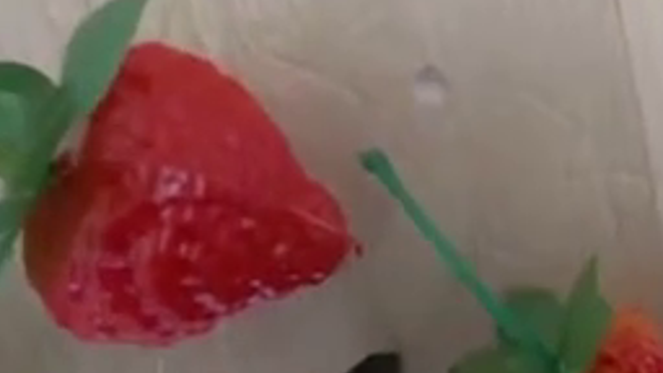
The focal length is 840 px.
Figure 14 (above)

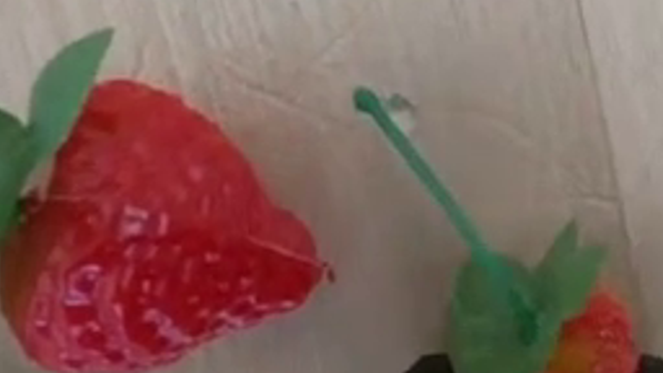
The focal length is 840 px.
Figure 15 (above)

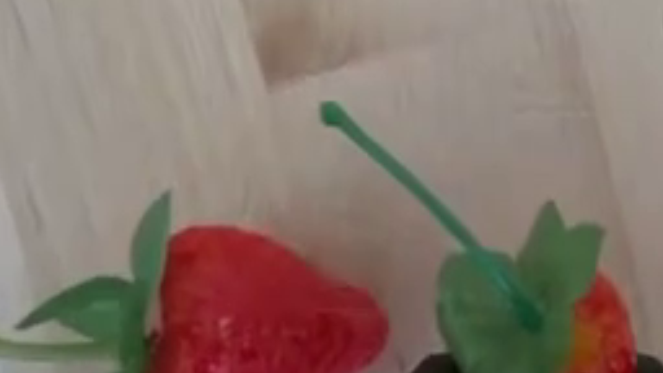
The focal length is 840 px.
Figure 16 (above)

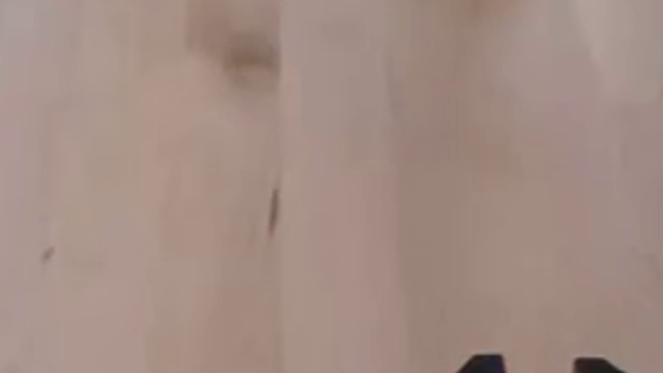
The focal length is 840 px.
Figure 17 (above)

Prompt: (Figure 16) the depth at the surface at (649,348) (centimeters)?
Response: 12

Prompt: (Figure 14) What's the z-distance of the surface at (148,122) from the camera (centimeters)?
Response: 8

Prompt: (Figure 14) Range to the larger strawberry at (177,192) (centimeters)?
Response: 8

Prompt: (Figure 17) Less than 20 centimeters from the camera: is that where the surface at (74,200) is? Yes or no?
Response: No.

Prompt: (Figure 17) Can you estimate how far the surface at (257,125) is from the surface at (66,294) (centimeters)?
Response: 10

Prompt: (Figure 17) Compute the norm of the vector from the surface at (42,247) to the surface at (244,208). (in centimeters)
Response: 8

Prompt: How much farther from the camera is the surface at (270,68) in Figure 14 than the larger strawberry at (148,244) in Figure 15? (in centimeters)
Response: 2

